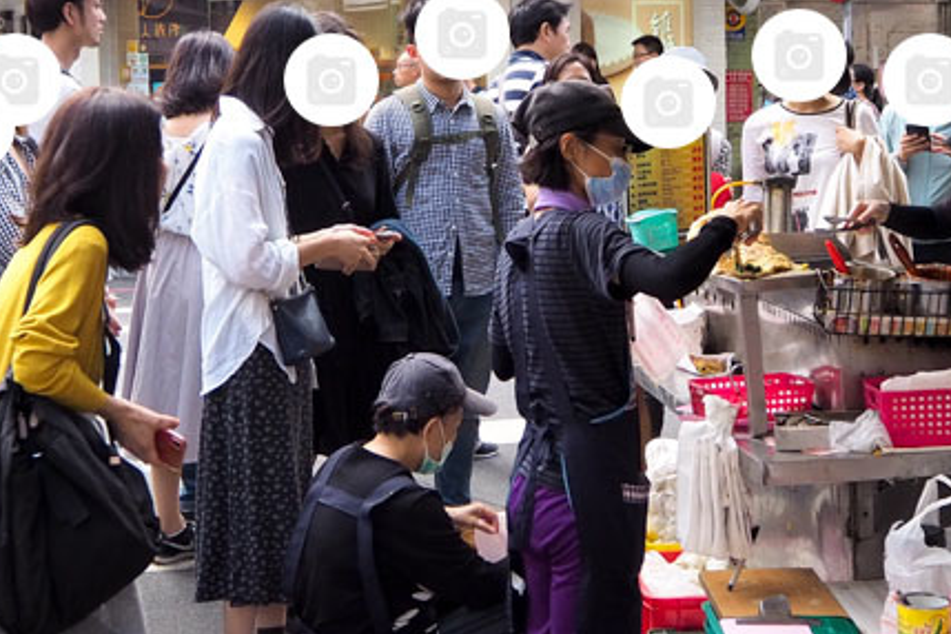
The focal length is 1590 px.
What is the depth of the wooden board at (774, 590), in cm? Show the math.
Edges: (705, 591), (832, 592)
Physical span ~ 29.6 cm
Span in pixels = sqrt((832 - 705)**2 + (592 - 591)**2) = 127 px
Depth = focal length * physical span / span in pixels = 1590 * 29.6 / 127 = 370.6 cm
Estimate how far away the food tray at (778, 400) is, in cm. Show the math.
Edges: (690, 401), (814, 397)
Physical span ~ 29.9 cm
Span in pixels = sqrt((814 - 690)**2 + (401 - 397)**2) = 124 px
Depth = focal length * physical span / span in pixels = 1590 * 29.9 / 124 = 383.4 cm
